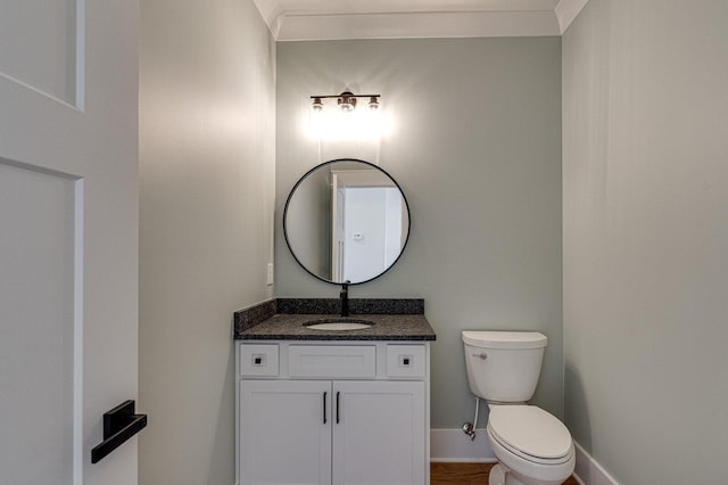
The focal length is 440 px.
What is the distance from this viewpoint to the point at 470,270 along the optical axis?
253 centimetres

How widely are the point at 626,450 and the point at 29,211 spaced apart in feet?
7.16

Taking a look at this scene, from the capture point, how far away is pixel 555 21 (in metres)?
2.51

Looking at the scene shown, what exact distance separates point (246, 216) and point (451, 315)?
4.20ft

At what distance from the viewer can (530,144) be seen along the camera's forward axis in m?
2.52

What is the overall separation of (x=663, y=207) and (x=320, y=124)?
1782 mm

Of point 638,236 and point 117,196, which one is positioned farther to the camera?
point 638,236

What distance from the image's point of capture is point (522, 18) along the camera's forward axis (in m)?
2.51

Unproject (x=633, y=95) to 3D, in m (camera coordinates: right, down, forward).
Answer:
(1.10, -0.60, 1.79)

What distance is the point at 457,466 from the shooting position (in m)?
2.42

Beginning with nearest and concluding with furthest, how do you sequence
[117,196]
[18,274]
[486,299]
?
[18,274], [117,196], [486,299]

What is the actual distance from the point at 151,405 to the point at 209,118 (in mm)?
1000

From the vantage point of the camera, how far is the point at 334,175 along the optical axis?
2.59 metres

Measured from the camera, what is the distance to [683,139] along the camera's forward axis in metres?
1.49

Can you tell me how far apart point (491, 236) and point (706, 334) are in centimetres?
124

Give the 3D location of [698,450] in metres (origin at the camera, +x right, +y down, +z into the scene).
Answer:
(1.08, 0.67, 1.41)

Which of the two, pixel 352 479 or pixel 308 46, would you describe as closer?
pixel 352 479

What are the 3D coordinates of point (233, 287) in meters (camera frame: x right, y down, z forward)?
(-0.57, 0.20, 1.90)

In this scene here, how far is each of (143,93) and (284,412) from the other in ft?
4.65

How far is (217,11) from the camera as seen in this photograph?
1.70 metres

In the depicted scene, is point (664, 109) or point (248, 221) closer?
point (664, 109)

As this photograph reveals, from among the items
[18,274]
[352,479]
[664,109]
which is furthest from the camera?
[352,479]

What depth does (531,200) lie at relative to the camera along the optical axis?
252cm
